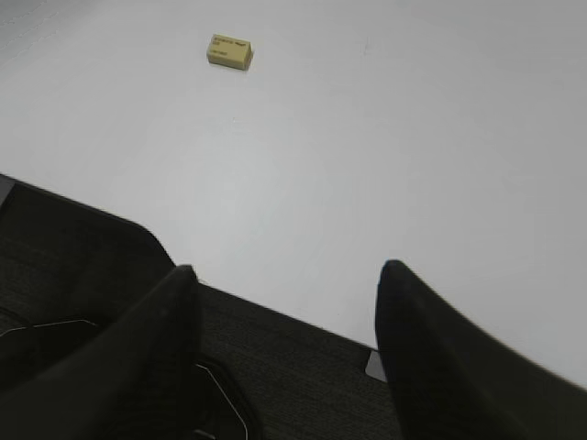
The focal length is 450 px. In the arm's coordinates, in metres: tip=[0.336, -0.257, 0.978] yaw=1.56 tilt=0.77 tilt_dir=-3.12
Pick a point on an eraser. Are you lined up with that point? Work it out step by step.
Eraser: at (231, 52)
Spot straight below the gripper: (300, 356)
Gap right in the picture ≈ -0.048 m
Gap up in the picture ≈ 0.220 m
Picture right, in the arm's axes = (cos(yaw), sin(yaw)) = (cos(1.56), sin(1.56)) = (0.011, 1.000)
Picture up, in the arm's axes = (-sin(yaw), cos(yaw)) = (-1.000, 0.011)
Move = gap right × picture right + gap up × picture up = -0.048 × (0.011, 1.000) + 0.220 × (-1.000, 0.011) = (-0.221, -0.046) m
Target = tip + move = (0.336, -0.257) + (-0.221, -0.046) = (0.115, -0.303) m
Length of the move = √((-0.221)² + (-0.046)²) = 0.226 m
Lined up (within 0.02 m)? 0.226 ≥ 0.02, so no
